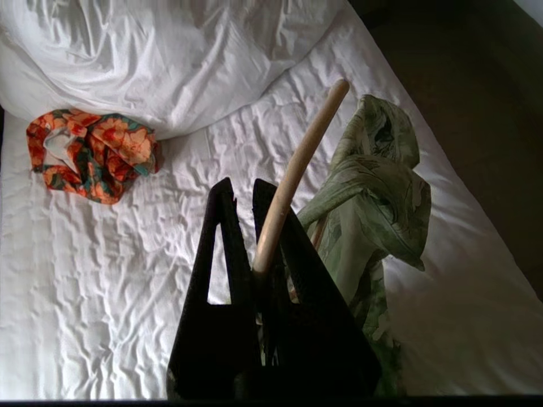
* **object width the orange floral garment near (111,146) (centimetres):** 22.3
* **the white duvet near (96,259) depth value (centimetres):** 92.3
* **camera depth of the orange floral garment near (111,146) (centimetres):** 92.2
